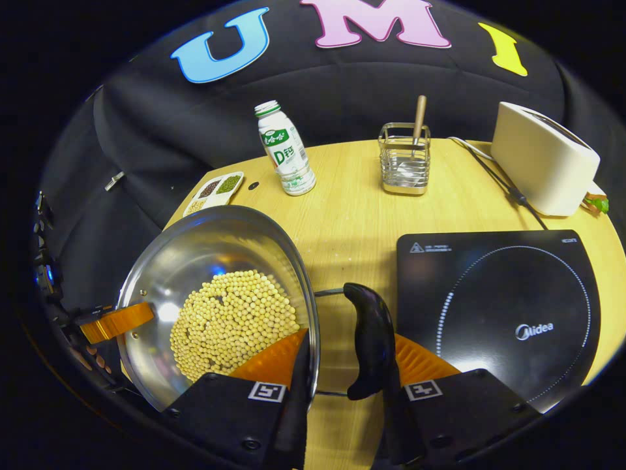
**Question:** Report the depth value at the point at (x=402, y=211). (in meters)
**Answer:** 0.304 m.

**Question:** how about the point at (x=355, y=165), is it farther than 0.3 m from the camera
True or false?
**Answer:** True.

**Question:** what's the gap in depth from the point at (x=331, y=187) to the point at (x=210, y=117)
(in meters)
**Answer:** 0.143 m.

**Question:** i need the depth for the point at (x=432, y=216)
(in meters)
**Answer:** 0.278 m.

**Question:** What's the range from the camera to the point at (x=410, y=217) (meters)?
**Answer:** 0.292 m.

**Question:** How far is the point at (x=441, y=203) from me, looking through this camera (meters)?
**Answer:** 0.288 m.

